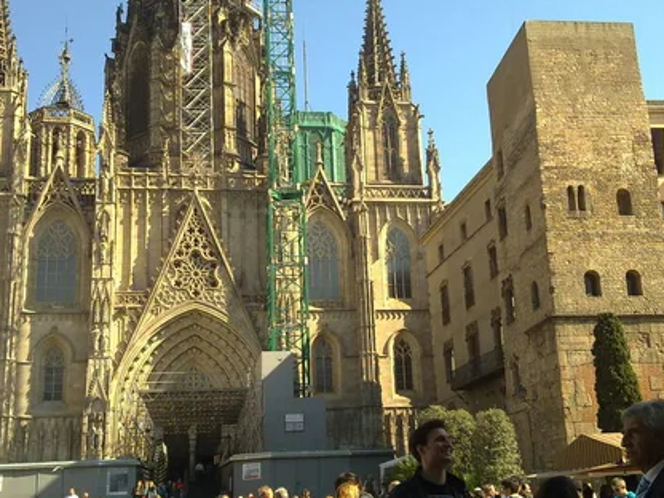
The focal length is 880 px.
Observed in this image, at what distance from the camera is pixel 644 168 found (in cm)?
2377

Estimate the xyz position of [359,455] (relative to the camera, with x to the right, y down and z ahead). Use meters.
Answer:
(0.94, 6.98, 29.53)

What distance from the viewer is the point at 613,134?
24.0 metres

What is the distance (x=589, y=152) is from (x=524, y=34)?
3.84 m

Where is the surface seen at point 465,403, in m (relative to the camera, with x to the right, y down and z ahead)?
(5.17, 5.98, 34.08)

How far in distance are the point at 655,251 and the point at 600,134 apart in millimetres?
3444

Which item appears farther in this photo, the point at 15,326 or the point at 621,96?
the point at 15,326

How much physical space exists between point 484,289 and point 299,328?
33.5ft

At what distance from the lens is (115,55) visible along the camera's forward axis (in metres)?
51.3

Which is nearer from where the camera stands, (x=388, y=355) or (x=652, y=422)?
(x=652, y=422)

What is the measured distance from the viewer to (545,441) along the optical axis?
22672 mm

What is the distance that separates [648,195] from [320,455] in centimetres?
1288

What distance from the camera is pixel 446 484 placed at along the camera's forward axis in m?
4.61

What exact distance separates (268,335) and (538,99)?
770 inches

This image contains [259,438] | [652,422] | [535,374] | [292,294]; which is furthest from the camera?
[292,294]

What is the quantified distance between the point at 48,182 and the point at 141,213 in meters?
4.45

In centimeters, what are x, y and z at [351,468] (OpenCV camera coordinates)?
(66, 728, 2900)

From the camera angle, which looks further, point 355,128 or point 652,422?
point 355,128

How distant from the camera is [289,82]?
150 ft

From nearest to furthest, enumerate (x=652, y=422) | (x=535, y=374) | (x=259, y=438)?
1. (x=652, y=422)
2. (x=535, y=374)
3. (x=259, y=438)

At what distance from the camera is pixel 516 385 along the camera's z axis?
24845 mm

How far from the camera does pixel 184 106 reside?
46.5 meters

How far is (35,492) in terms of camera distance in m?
27.5
